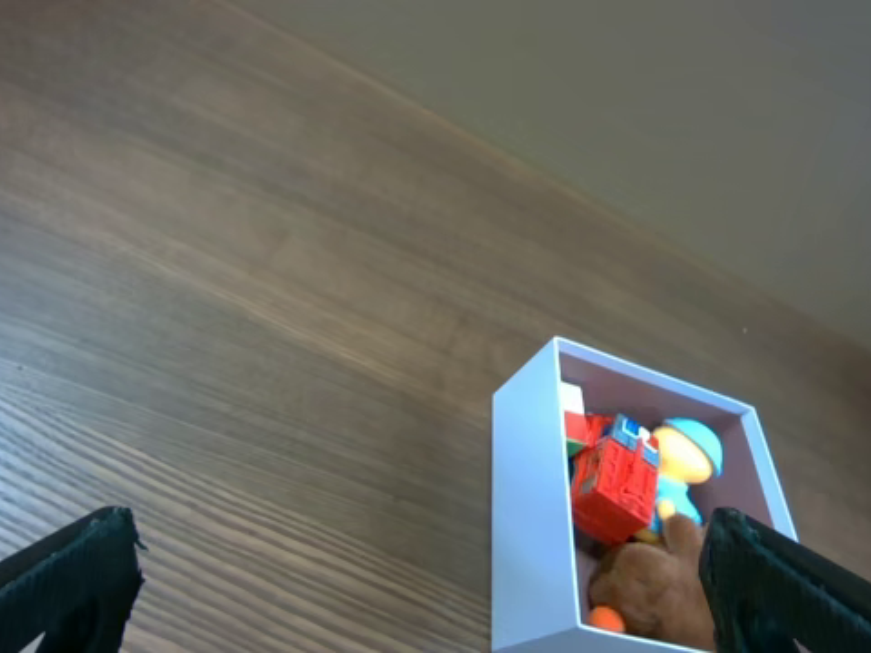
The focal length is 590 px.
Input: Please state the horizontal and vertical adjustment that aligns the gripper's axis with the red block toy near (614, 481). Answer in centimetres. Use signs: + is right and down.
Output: [+13, +19]
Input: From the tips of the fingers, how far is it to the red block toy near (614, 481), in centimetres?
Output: 33
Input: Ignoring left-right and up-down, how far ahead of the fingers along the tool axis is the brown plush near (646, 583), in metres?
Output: 0.19
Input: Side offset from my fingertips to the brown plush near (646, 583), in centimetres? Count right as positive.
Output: +14
